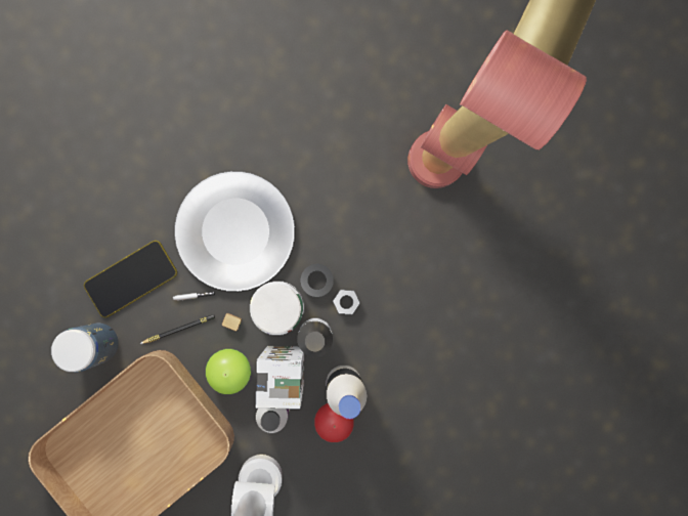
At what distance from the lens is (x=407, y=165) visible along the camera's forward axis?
4.002ft

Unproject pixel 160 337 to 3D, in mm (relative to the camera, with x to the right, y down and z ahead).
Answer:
(-312, 135, 1189)

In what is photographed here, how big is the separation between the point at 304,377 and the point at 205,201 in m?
0.34

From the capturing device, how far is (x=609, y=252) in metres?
1.23

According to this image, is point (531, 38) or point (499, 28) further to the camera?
point (499, 28)

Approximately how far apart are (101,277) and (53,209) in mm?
146

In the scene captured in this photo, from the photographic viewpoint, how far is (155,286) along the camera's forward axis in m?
1.19

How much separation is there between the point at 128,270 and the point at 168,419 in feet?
0.86

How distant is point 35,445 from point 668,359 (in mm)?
1063

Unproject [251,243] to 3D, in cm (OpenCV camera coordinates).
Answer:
(-15.8, -2.5, 120.2)

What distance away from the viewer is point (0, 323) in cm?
118.7

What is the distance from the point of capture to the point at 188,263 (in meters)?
1.18

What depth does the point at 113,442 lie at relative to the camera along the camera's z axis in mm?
1184

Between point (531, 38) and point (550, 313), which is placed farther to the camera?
point (550, 313)

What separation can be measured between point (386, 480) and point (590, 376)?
39.0 centimetres

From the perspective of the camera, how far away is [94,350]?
1068 millimetres

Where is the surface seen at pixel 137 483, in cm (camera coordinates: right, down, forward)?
(-34.9, 38.2, 118.4)

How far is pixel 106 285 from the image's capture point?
118.7 cm

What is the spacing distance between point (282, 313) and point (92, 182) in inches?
16.10

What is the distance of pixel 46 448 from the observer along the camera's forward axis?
118.0 cm
